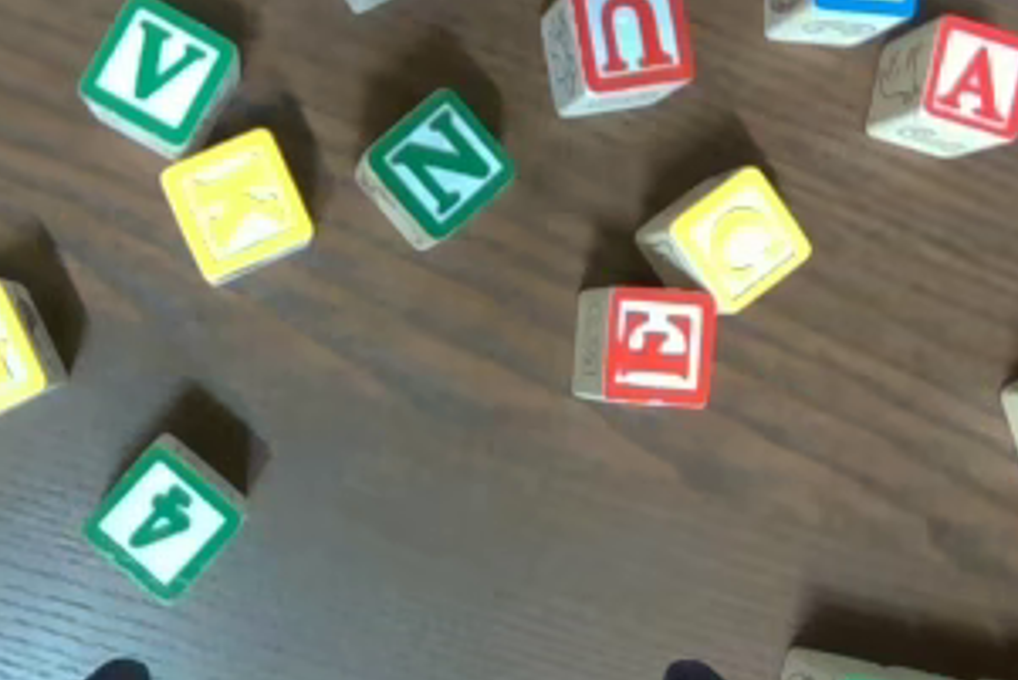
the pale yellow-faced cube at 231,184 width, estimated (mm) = 29
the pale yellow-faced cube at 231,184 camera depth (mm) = 275
